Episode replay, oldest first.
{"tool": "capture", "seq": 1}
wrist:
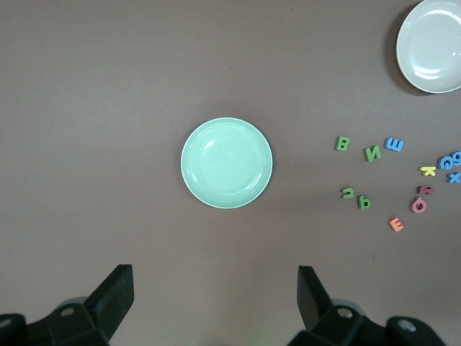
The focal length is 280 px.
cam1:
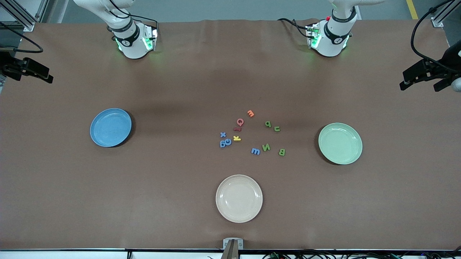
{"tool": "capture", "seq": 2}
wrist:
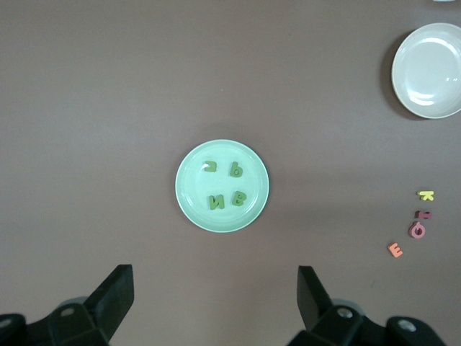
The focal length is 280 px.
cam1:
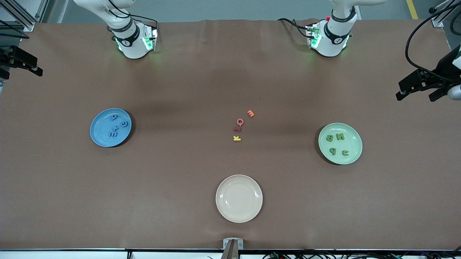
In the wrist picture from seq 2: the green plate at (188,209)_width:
0.202 metres
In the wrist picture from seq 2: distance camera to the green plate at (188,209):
0.609 metres
